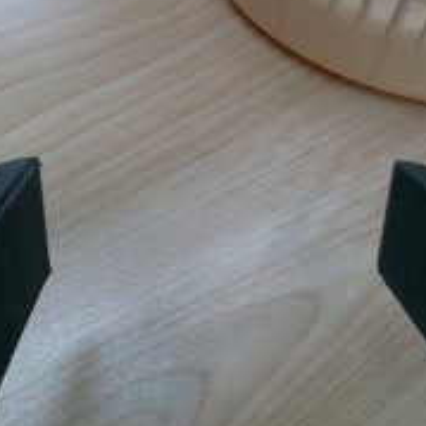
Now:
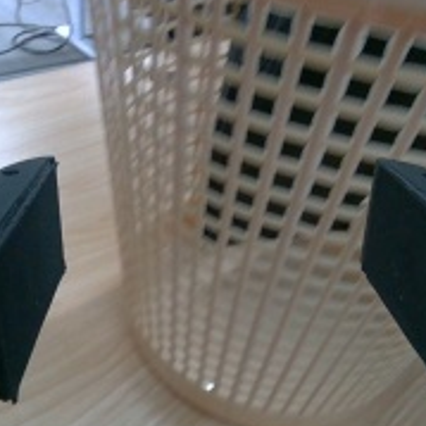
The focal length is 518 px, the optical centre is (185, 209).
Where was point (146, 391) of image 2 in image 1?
[237, 47]
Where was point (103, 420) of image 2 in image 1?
[169, 76]
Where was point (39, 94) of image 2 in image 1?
out of view
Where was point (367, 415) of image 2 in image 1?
out of view
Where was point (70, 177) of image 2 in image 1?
out of view
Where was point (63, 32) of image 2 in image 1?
out of view
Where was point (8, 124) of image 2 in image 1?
out of view
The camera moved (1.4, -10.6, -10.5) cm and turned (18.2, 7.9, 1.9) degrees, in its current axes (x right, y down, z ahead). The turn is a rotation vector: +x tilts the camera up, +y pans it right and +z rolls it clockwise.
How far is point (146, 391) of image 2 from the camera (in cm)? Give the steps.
Same point in image 1: (237, 47)
Lens distortion: small
Corrected for the turn = (237, 47) rotated by (-18.2, -7.9, -1.9) degrees = (162, 217)
Disparity in y = 217 - 391 = -174 px
Pixels from centre = 217 - 209 = 8 px
Depth = (focal length * move down - pixels from centre * move ahead) / disparity = (518 * (-10.6) - 8 * (-10.5)) / (-174) = (-5490.8 - (-84)) / (-174) = -5406.8 / (-174) = 31.1 cm
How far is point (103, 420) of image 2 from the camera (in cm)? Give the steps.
Same point in image 1: (169, 76)
Lens distortion: small
Corrected for the turn = (169, 76) rotated by (-18.2, -7.9, -1.9) degrees = (96, 245)
Disparity in y = 245 - 420 = -175 px
Pixels from centre = 245 - 209 = 36 px
Depth = (focal length * move down - pixels from centre * move ahead) / disparity = (518 * (-10.6) - 36 * (-10.5)) / (-175) = (-5490.8 - (-378)) / (-175) = -5112.8 / (-175) = 29.2 cm
